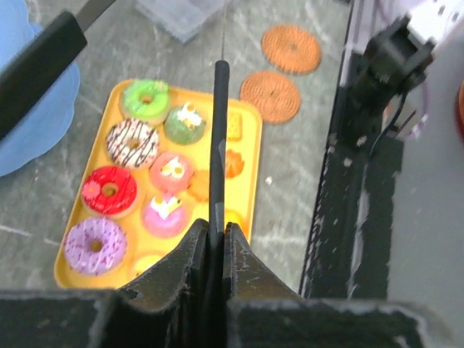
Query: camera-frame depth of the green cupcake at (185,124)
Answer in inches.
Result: 19.1
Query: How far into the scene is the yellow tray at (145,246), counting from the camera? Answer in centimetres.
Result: 44.2
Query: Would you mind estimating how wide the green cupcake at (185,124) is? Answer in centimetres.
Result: 5.4
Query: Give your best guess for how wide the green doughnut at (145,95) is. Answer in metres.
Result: 0.061
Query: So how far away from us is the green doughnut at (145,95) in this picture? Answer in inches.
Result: 19.7
